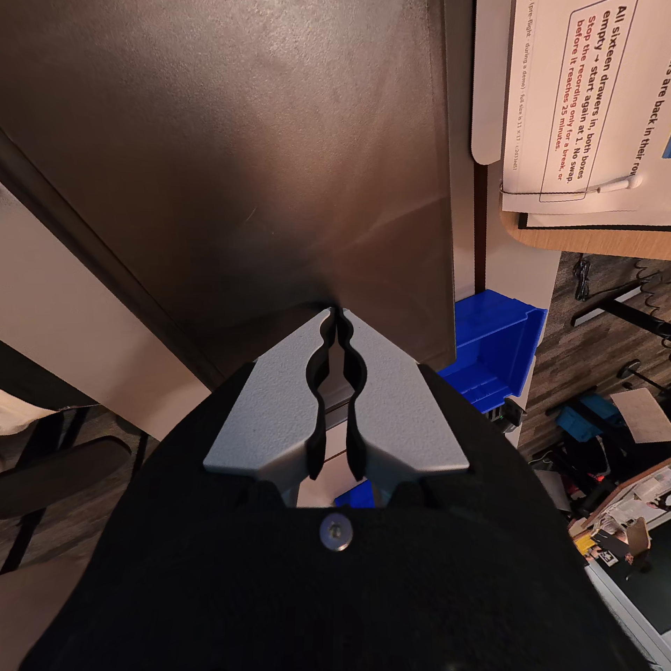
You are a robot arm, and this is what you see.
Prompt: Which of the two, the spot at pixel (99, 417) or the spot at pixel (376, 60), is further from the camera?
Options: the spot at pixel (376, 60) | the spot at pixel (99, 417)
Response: the spot at pixel (99, 417)

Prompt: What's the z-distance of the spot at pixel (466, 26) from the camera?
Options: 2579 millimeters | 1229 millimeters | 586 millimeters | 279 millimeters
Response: 279 millimeters

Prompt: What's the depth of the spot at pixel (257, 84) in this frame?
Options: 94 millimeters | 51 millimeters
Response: 94 millimeters

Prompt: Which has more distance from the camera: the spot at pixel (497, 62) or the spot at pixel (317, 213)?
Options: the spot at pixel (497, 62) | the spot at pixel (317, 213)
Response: the spot at pixel (497, 62)

